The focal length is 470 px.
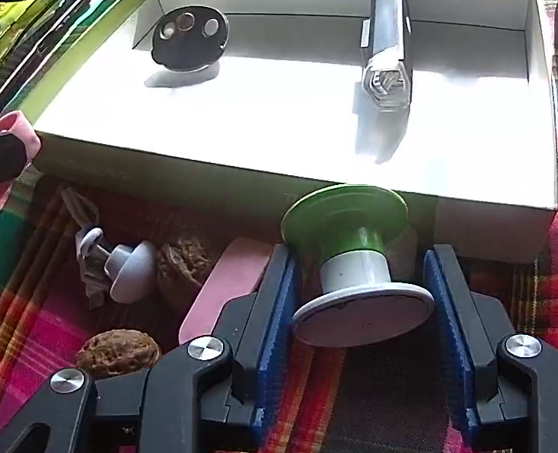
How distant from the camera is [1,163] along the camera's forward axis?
6.52 inches

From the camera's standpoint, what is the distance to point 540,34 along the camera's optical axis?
0.166 m

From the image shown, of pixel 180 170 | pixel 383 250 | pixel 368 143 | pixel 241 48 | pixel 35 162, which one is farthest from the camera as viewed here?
pixel 241 48

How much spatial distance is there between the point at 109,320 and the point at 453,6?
0.228m

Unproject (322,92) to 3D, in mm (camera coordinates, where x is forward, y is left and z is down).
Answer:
(219, -20, -65)

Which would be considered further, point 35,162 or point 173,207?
point 35,162

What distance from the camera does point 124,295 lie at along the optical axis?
16.5cm

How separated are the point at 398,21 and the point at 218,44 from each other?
0.330 ft

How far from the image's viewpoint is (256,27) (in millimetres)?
262

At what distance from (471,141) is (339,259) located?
10.8cm

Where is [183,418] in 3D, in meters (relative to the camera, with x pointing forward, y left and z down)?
(0.071, 0.016, 0.031)

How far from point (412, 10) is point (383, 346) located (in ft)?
0.596

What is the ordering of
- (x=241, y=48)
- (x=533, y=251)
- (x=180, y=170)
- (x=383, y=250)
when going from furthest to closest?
(x=241, y=48) → (x=180, y=170) → (x=533, y=251) → (x=383, y=250)

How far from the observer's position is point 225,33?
9.52 inches

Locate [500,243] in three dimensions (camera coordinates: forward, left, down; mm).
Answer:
(141, -71, 7)

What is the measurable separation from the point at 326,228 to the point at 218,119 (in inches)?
5.03

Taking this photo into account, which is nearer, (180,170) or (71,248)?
(180,170)

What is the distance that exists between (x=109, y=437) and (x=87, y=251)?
0.345 ft

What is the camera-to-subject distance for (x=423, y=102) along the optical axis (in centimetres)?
20.2

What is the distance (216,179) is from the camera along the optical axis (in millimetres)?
167

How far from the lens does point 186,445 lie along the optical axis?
0.215ft

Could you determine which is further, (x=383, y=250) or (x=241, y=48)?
(x=241, y=48)

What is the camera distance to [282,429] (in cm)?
14.2
